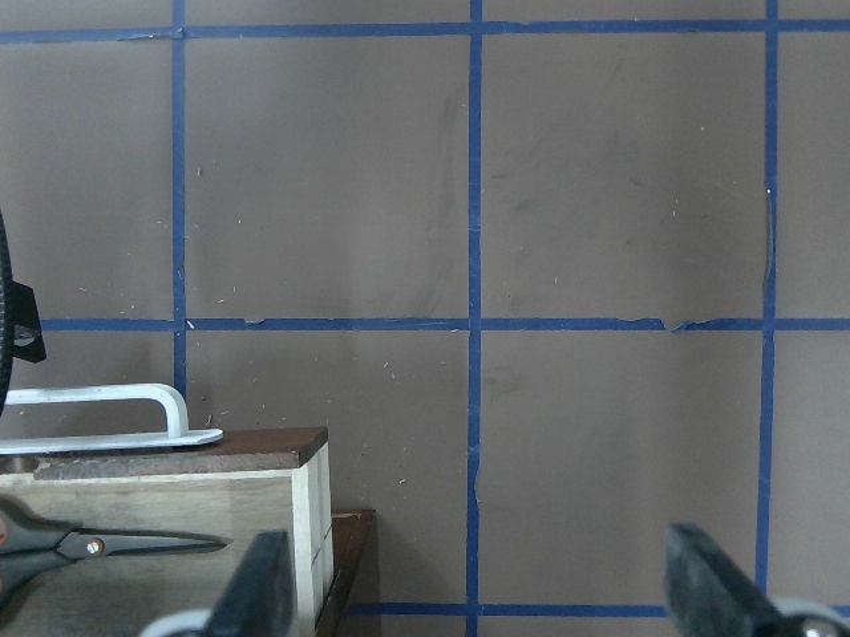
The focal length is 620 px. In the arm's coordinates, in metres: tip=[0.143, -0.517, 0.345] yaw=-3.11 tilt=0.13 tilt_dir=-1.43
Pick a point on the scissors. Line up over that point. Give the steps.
Scissors: pixel (36, 544)
Where the gripper would land: (453, 401)
Error right in the picture ≈ -0.233 m
Error up in the picture ≈ -0.054 m
Picture right, in the arm's axes = (cos(yaw), sin(yaw)) = (cos(-3.11), sin(-3.11)) = (-1.000, -0.032)
Picture up, in the arm's axes = (-sin(yaw), cos(yaw)) = (0.032, -1.000)
Move = error right × picture right + error up × picture up = -0.233 × (-1.000, -0.032) + (-0.054) × (0.032, -1.000) = (0.231, 0.061) m
Goal = tip + move = (0.143, -0.517) + (0.231, 0.061) = (0.374, -0.456) m
Distance to move = √(0.231² + 0.061²) = 0.239 m
Lined up to begin with (within 0.02 m)? 0.239 ≥ 0.02, so no
